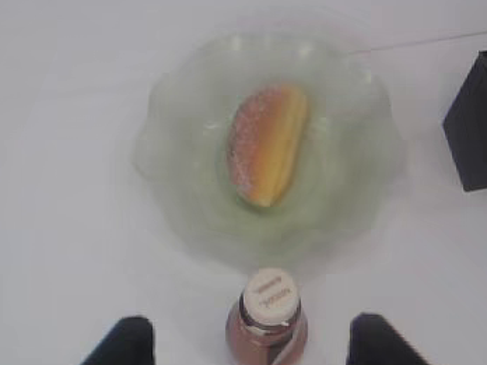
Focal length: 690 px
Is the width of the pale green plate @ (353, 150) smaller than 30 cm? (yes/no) yes
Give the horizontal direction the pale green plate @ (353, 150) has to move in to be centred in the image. left
